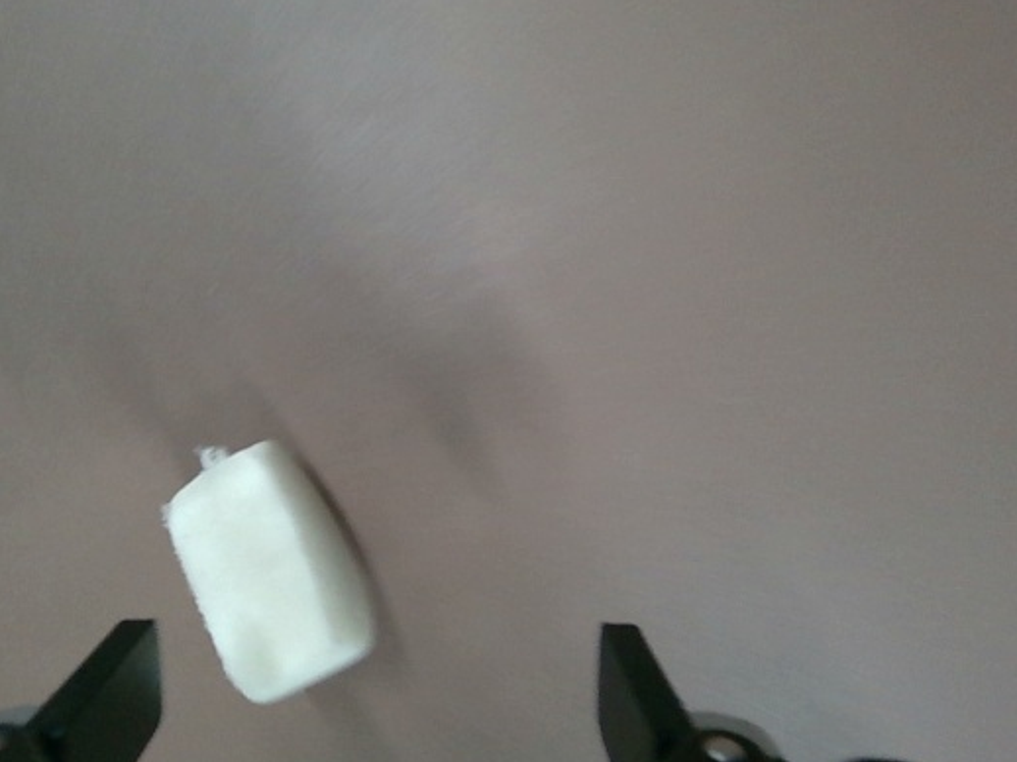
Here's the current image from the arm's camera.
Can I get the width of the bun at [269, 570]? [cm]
From the image, the width of the bun at [269, 570] is estimated at 4.8 centimetres.
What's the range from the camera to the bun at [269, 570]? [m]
The z-distance from the camera to the bun at [269, 570] is 0.203 metres.
